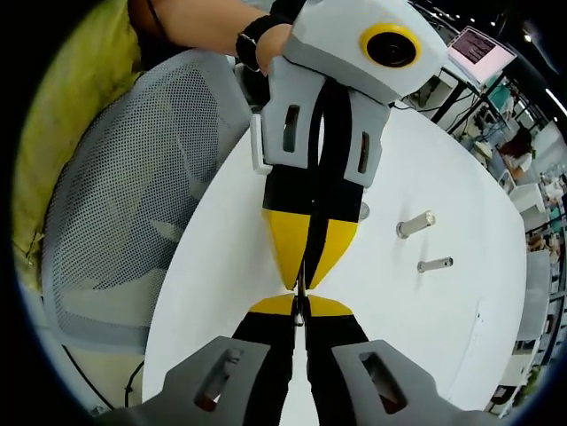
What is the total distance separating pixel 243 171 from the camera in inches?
9.95

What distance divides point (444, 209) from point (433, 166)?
4.03 inches

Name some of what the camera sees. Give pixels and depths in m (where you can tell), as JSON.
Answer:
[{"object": "thin cotter pin", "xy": [299, 291]}, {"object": "mesh chair", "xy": [116, 222]}, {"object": "grey stub", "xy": [365, 210], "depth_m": 0.183}]

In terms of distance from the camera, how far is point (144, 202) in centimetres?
17.9

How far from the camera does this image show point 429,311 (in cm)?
21.4

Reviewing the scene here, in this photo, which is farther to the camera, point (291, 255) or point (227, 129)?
point (227, 129)

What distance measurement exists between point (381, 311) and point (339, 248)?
0.577 feet

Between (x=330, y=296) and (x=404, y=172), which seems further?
(x=404, y=172)

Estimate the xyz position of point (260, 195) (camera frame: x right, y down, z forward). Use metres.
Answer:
(-0.046, -0.025, 0.244)

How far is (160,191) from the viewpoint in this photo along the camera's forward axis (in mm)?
199

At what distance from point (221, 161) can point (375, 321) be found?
13.12 inches

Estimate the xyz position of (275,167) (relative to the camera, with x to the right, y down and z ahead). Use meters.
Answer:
(-0.009, -0.023, 0.088)

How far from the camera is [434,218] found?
195 millimetres

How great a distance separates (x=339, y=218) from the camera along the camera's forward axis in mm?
104

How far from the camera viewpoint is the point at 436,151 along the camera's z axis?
340 mm

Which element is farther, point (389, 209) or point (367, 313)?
point (389, 209)

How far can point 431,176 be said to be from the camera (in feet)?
1.00

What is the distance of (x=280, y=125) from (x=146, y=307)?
0.930ft
